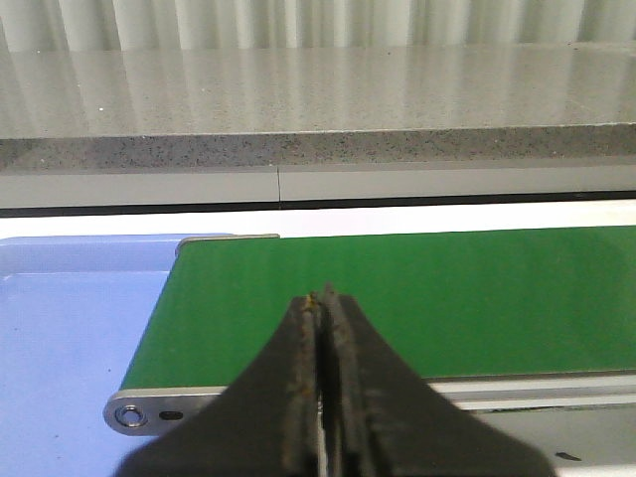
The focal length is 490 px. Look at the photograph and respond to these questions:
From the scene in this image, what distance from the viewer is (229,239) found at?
38.2 centimetres

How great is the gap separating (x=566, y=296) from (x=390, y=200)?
0.296 metres

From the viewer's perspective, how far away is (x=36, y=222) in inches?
22.15

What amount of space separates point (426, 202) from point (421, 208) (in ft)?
0.080

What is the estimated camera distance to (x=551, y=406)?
26.0 centimetres

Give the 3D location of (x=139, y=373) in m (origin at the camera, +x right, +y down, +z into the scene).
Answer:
(-0.095, 0.083, 0.260)

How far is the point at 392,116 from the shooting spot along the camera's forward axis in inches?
22.99

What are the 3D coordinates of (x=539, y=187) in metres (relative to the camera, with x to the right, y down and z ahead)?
(0.264, -0.035, 0.587)

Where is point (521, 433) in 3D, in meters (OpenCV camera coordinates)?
(0.111, 0.119, 0.269)

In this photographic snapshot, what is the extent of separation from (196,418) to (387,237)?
1.056ft

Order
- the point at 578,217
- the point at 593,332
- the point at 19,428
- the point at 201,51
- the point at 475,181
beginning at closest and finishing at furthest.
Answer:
the point at 593,332, the point at 19,428, the point at 578,217, the point at 475,181, the point at 201,51

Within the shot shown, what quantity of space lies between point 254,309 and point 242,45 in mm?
856

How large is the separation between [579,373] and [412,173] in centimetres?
34.5

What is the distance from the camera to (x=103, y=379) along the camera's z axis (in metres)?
0.344

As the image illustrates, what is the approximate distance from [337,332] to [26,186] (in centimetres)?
58.8

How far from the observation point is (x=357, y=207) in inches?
23.35

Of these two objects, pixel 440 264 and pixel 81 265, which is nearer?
pixel 440 264

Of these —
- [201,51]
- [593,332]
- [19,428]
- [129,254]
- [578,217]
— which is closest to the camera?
[593,332]

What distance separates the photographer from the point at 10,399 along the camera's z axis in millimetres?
330

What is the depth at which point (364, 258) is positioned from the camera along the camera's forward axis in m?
0.356

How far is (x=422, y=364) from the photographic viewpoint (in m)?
0.261
